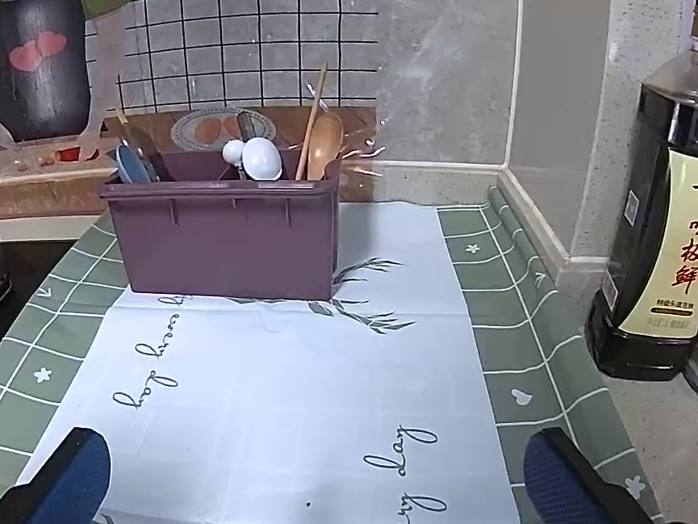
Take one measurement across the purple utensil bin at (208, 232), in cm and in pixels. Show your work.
Real size ≈ 12.2 cm
Opposite edges: (214, 296), (222, 159)
Apparent size = √((222 - 214)² + (296 - 159)²) = 137 px
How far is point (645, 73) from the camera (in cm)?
26.8
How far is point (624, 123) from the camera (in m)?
0.292
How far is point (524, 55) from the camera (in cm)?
43.3
